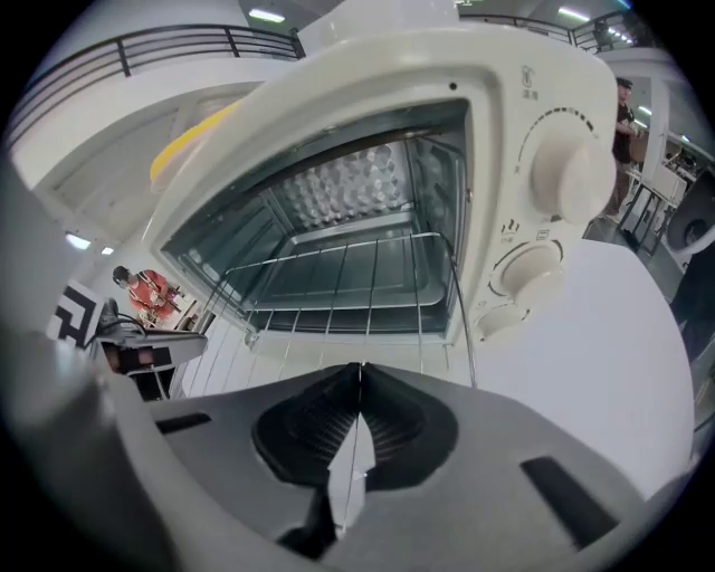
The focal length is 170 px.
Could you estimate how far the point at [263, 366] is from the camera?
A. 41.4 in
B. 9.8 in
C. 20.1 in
B
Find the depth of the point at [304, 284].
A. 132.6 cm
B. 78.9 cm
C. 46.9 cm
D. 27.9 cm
D
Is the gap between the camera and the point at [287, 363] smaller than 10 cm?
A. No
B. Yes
A
